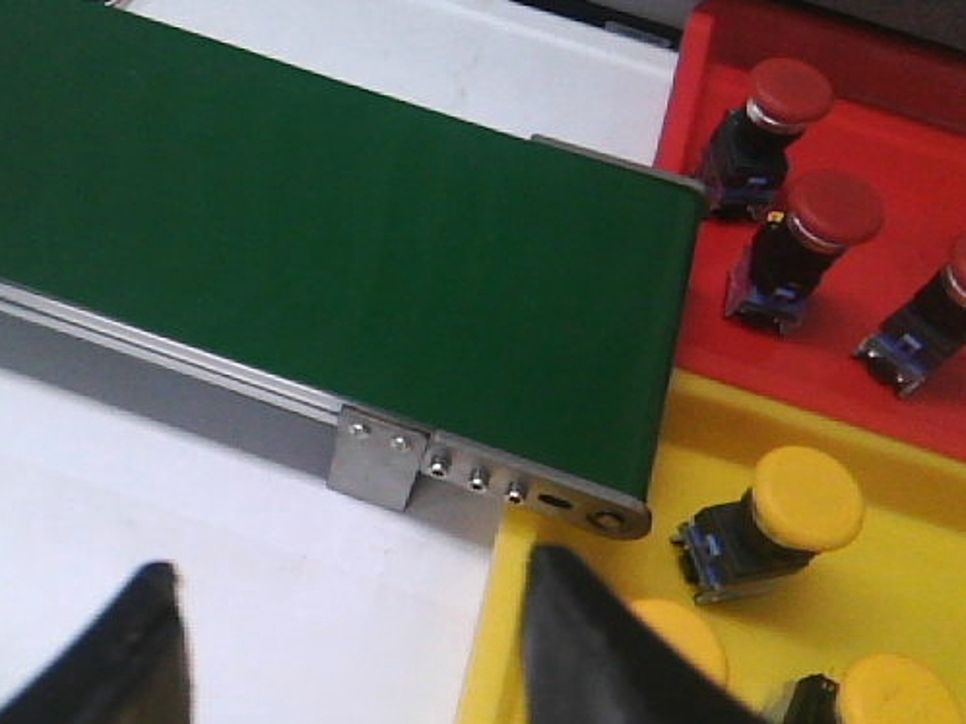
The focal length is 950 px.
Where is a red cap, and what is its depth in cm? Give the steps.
Pixel: (790, 92)
Edge pixels: (751, 91), (831, 91)
Apparent size = 831 - 751 = 80 px
True size ≈ 3.5 cm
Distance = focal length × true size / apparent size = 950 × 3.5 / 80 = 41.6 cm
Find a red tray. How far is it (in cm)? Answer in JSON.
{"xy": [899, 127], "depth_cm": 52.9}
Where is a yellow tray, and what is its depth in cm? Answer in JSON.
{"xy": [893, 591], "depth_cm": 38.8}
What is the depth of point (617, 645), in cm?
9.0
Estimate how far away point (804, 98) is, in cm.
42.3
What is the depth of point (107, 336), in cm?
35.0
